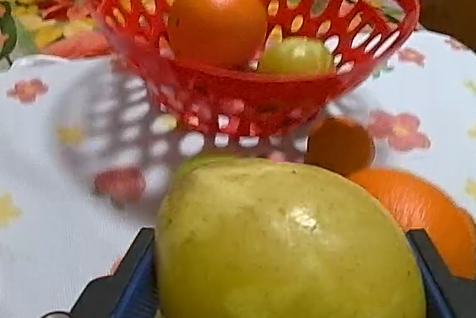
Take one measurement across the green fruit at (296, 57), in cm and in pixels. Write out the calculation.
Real span ≈ 5.4 cm
Endpoints: (260, 57), (333, 57)
Span in pixels = 333 - 260 = 73 px
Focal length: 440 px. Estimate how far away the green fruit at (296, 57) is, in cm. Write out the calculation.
Depth = focal length · real span / span in pixels = 440 · 5.4 / 73 = 32.5 cm
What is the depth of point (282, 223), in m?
0.087
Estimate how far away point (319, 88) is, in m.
0.246
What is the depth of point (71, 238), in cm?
22.5
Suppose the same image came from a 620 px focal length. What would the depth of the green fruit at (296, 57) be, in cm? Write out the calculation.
Depth = focal length · real span / span in pixels = 620 · 5.4 / 73 = 45.9 cm
